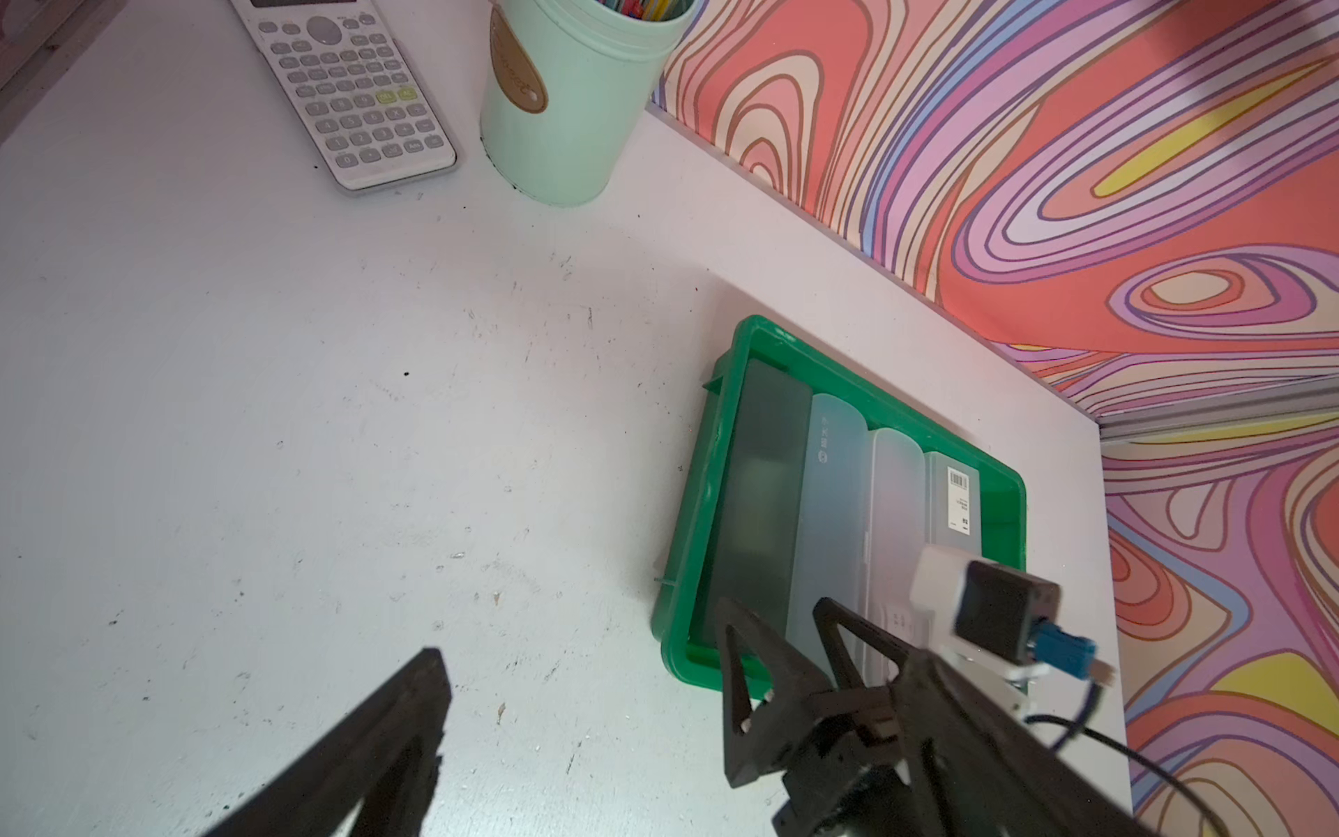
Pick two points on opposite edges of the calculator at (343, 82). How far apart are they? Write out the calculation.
Physical span: about 8.2 cm
Edges: (296, 110), (401, 49)
Apparent span = sqrt((401 - 296)^2 + (110 - 49)^2) = 121 px
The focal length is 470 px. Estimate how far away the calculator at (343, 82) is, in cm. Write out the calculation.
Depth = focal length * physical span / apparent span = 470 * 8.2 / 121 = 31.9 cm
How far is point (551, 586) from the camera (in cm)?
31.4
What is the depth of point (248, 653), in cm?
24.1
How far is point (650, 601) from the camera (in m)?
0.343
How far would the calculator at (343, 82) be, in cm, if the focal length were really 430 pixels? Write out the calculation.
Depth = focal length * physical span / apparent span = 430 * 8.2 / 121 = 29.1 cm
